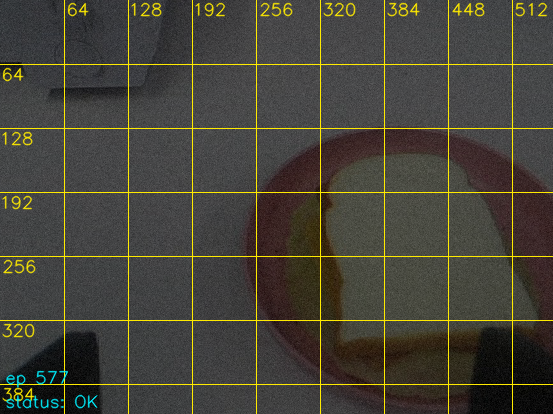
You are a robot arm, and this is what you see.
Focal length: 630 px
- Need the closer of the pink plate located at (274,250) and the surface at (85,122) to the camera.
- the pink plate located at (274,250)
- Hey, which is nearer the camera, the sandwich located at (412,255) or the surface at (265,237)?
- the sandwich located at (412,255)
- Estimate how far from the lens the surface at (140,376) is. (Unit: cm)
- about 37.5 cm
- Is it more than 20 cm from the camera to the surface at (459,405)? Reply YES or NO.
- YES
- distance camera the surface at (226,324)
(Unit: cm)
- about 39.5 cm
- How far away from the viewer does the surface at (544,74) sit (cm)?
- about 54.1 cm
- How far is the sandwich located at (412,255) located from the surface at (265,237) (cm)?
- about 10.7 cm
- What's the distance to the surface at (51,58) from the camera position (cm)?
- about 50.1 cm
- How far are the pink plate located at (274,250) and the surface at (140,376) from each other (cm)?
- about 11.6 cm
